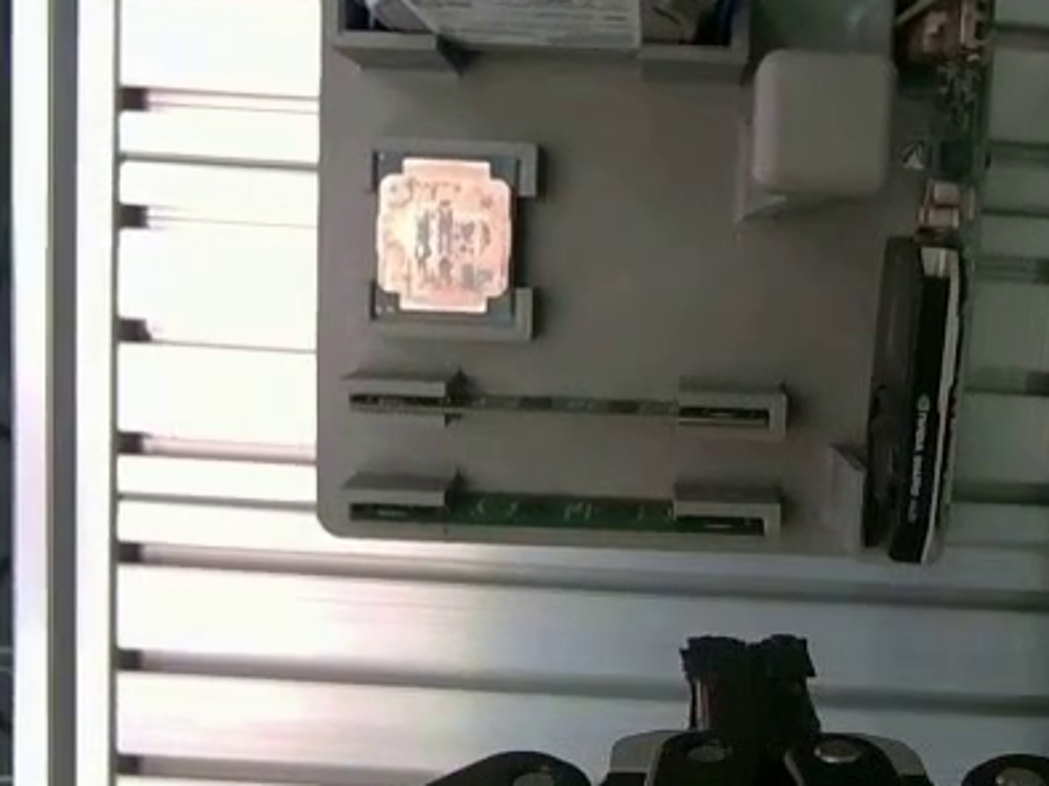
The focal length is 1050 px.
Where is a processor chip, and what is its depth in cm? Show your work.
Location: (445, 211)
Endpoints: (440, 310), (447, 161)
Span in pixels = √((447 − 440)² + (310 − 161)²) = 149 px
Real span ≈ 4.8 cm
Distance from the camera = focal length × real span / span in pixels = 1050 × 4.8 / 149 = 33.8 cm
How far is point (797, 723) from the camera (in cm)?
12.4
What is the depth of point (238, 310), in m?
0.363
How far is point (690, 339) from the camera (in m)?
0.356
